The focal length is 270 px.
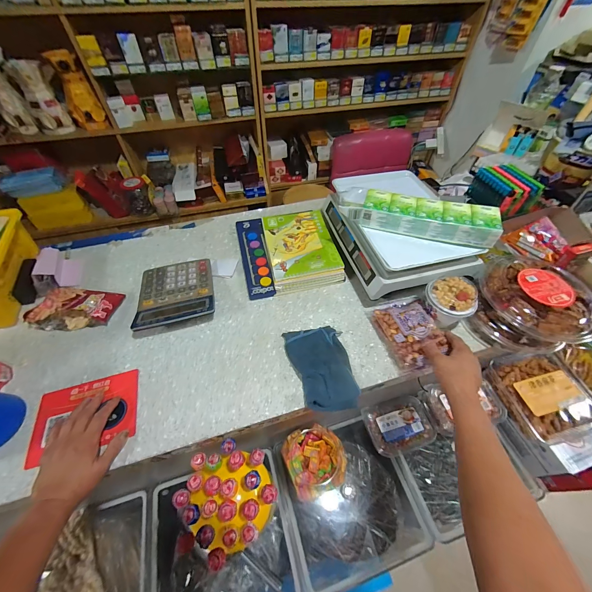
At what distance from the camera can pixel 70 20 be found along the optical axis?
0.887 m

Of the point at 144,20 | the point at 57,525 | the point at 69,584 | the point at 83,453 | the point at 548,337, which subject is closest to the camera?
the point at 57,525

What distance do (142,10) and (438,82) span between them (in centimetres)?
135.8

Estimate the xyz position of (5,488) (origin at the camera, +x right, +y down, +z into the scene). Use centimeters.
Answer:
(-43.9, 29.1, 42.3)

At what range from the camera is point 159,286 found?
24.68 inches

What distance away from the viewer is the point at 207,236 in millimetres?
768

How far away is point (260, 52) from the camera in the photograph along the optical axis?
1094mm

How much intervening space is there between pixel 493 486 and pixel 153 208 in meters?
1.552

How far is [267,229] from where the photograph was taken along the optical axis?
739mm

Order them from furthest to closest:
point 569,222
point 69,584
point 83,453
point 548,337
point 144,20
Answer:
1. point 144,20
2. point 569,222
3. point 69,584
4. point 548,337
5. point 83,453

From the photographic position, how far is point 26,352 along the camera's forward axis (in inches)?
22.06

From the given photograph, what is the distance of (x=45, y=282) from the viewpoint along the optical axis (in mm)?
621

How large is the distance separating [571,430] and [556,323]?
391mm

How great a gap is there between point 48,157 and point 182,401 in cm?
137.0

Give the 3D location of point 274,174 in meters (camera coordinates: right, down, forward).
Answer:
(-0.121, -0.685, 1.520)

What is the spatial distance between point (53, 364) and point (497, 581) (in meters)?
0.732

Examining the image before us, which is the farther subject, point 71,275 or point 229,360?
point 71,275

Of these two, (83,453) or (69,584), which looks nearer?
(83,453)

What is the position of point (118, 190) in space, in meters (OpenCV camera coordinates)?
(-0.831, -0.496, 1.283)

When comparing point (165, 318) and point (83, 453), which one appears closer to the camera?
point (83, 453)

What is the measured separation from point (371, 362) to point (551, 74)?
99.4 cm

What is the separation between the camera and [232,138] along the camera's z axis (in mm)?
1359

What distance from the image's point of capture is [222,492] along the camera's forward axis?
396mm
